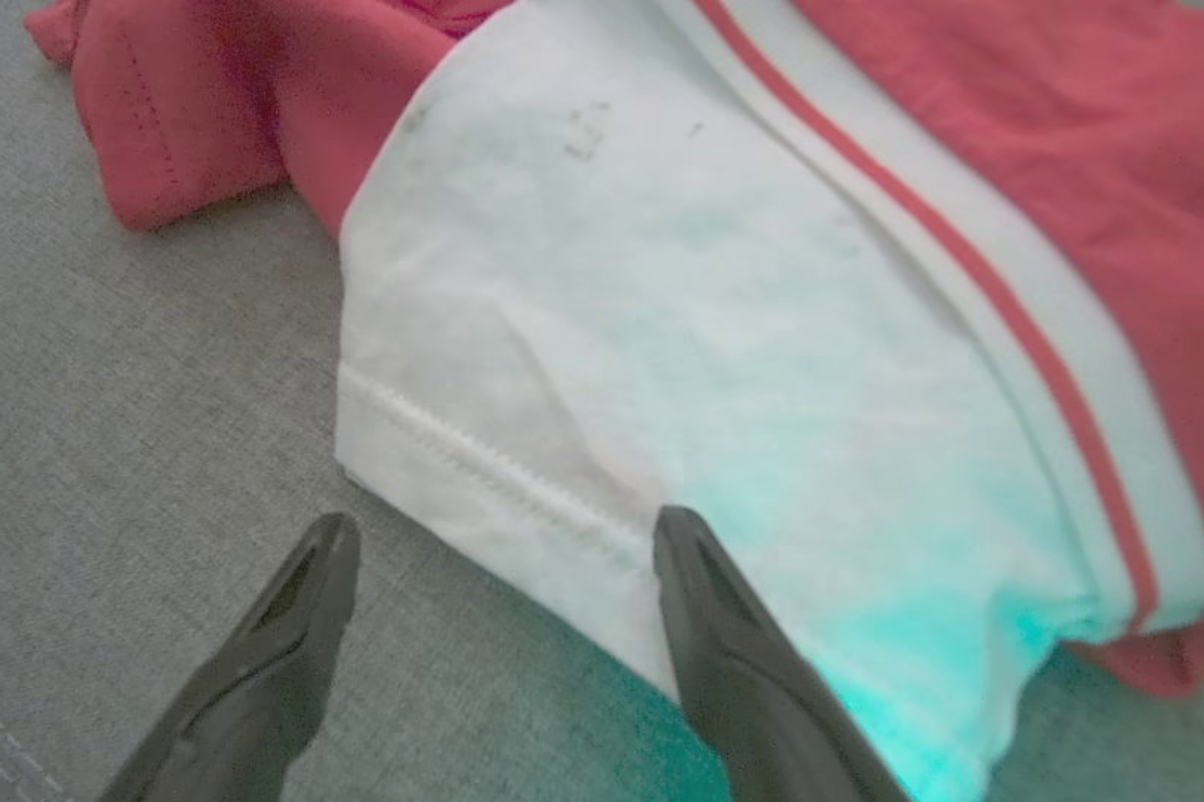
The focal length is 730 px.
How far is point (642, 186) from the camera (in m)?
0.122
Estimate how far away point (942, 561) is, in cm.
9.8
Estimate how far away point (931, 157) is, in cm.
11.3
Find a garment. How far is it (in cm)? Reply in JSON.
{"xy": [713, 301], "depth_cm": 11.6}
